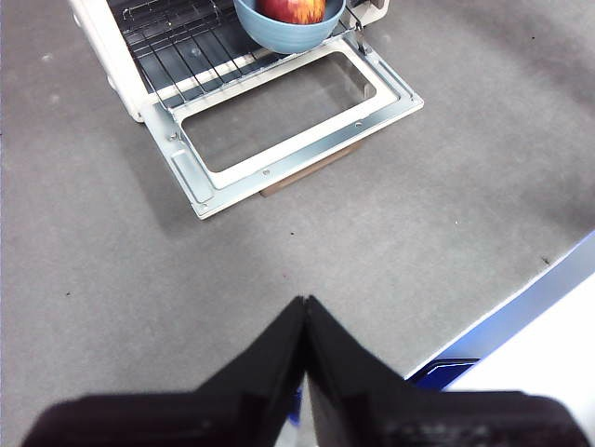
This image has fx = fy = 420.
1. What is the distance that the fingertips are from the bowl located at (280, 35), in mm? Leave out the unit.
397
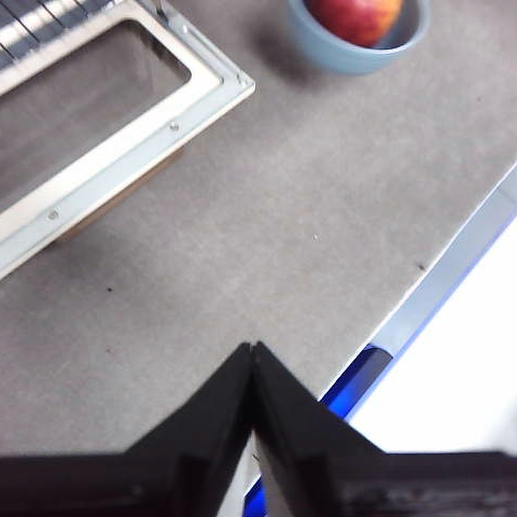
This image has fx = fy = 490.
2. What is the distance that the fingertips are from the bowl located at (343, 57), in mm? Leave out the unit.
371
